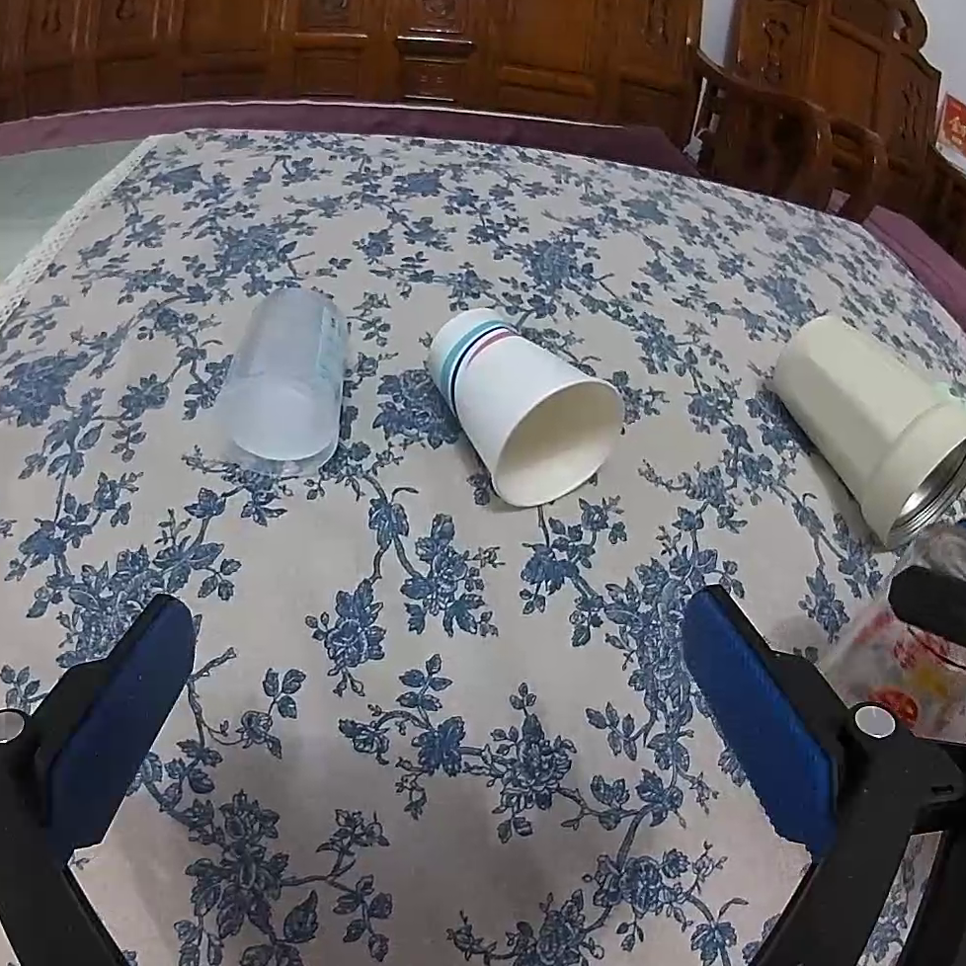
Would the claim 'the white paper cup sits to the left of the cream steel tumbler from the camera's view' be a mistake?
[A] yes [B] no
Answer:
[B] no
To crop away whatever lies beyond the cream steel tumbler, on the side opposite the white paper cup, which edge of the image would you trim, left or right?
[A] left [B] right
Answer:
[B] right
